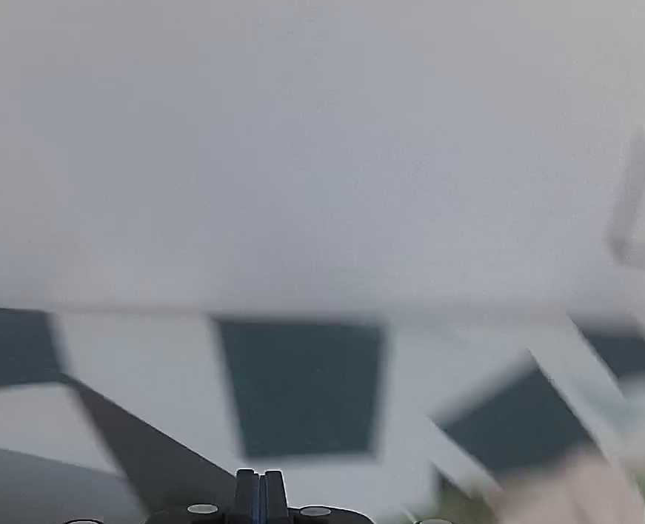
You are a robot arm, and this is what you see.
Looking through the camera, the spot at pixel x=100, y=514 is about 18.7 cm away.
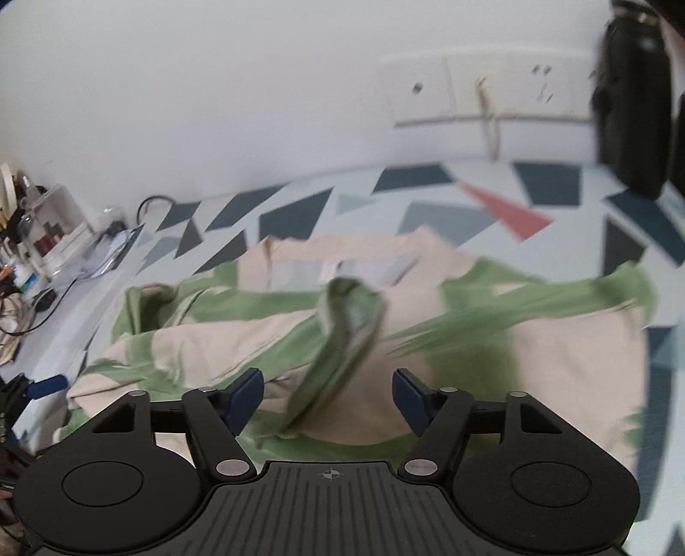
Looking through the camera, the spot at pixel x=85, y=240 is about 74.8 cm away.
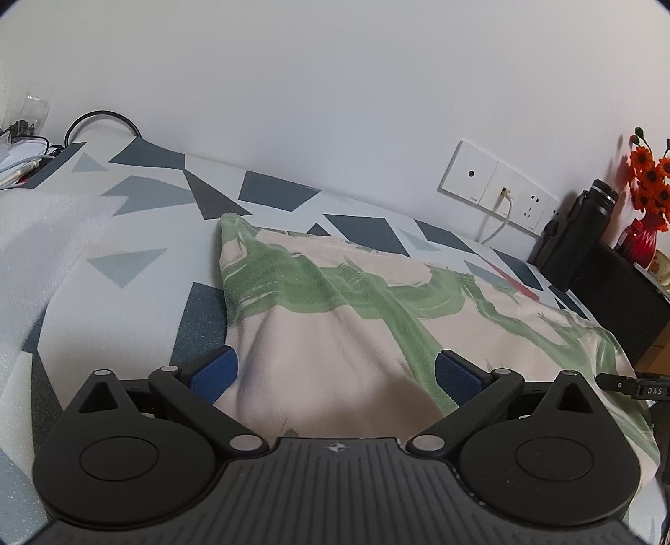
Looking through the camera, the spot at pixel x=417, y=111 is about 40.4 cm away.
